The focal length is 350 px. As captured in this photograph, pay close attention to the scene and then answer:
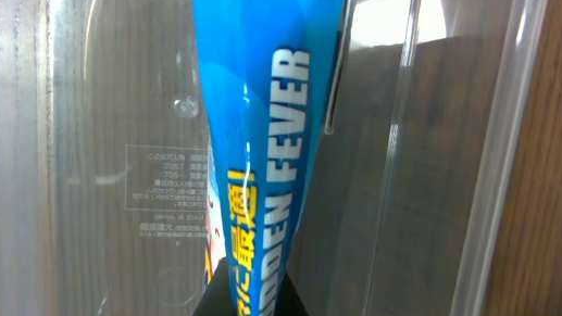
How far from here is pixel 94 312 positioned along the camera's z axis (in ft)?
0.516

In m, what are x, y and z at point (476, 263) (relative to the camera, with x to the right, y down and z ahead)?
(0.105, 0.057, 0.198)

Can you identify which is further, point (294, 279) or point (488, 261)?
point (488, 261)

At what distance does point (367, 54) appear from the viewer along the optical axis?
164 mm

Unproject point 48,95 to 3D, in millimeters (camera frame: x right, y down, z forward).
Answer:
(-96, -26, 137)

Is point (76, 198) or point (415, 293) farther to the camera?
point (415, 293)

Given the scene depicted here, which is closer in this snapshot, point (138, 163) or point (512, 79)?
point (138, 163)

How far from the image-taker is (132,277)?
0.158 meters

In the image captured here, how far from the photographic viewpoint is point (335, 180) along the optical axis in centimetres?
17.2

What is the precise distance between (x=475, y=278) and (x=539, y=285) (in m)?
0.041

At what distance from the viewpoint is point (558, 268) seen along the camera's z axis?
0.210m

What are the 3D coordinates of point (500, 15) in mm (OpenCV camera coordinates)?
(104, -68, 175)

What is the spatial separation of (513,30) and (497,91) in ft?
0.096

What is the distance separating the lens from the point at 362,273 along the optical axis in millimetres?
184

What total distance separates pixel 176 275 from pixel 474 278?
0.158 meters

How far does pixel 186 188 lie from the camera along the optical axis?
15.6cm

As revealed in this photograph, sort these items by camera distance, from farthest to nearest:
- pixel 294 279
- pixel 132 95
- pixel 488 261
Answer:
pixel 488 261, pixel 294 279, pixel 132 95

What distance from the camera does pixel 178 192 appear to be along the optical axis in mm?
156

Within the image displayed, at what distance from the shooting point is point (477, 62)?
17.7 centimetres

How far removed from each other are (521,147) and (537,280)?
7.9 cm

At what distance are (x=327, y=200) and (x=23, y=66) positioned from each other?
0.474 feet

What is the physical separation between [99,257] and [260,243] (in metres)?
0.130

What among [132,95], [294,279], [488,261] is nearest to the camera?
[132,95]
